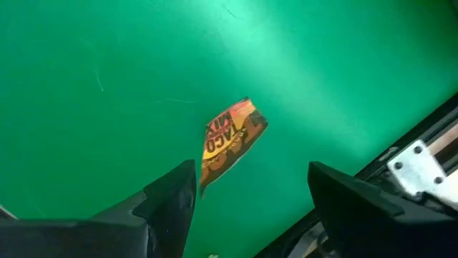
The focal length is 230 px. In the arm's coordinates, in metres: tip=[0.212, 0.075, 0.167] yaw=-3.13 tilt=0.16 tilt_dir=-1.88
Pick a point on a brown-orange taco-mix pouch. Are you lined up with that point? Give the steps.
Brown-orange taco-mix pouch: pixel (230, 140)
Going straight down, the gripper lands at: (241, 136)
Gap right in the picture ≈ -0.007 m
Gap up in the picture ≈ -0.006 m
Picture right, in the arm's axes = (cos(yaw), sin(yaw)) = (cos(-3.13), sin(-3.13)) = (-1.000, -0.012)
Picture up, in the arm's axes = (-sin(yaw), cos(yaw)) = (0.012, -1.000)
Move = gap right · picture right + gap up · picture up = -0.007 · (-1.000, -0.012) + (-0.006) · (0.012, -1.000) = (0.007, 0.006) m
Goal = tip + move = (0.212, 0.075) + (0.007, 0.006) = (0.219, 0.081) m
Distance to move = √(0.007² + 0.006²) = 0.009 m
Lined up (within 0.02 m)? 0.009 < 0.02, so yes
